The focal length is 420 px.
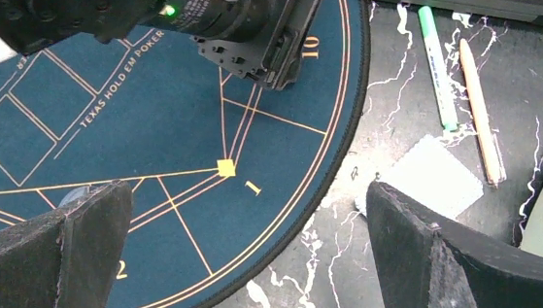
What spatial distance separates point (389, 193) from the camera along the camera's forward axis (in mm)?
129

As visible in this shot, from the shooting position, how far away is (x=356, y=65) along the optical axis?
0.404m

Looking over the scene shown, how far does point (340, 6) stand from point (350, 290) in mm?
271

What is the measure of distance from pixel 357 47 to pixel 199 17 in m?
0.211

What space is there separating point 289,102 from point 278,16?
12.9 centimetres

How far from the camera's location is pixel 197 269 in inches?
15.46

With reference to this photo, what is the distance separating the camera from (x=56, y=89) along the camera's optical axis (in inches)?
17.58

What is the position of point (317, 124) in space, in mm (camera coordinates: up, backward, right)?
(28, -399, 43)

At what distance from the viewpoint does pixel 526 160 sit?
37.2cm

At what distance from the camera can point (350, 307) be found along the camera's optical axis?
37.3 centimetres

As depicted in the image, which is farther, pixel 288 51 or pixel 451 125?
pixel 451 125

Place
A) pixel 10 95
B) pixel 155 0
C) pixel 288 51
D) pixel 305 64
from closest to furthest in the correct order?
pixel 155 0 → pixel 288 51 → pixel 305 64 → pixel 10 95

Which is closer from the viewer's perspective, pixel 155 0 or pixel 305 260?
pixel 155 0

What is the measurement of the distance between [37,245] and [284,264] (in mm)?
315

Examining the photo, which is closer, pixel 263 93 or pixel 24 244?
pixel 24 244

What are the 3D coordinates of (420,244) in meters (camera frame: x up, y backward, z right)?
(-0.021, -0.100, 0.035)

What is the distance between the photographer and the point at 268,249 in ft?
1.264

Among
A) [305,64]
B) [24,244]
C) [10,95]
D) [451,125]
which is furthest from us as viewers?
[10,95]

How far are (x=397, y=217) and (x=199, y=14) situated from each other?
0.172 m

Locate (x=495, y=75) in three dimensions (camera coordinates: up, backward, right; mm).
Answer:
(73, -388, 208)

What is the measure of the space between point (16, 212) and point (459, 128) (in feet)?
1.455

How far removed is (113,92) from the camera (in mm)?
436

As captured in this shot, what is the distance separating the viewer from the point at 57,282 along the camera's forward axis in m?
0.097
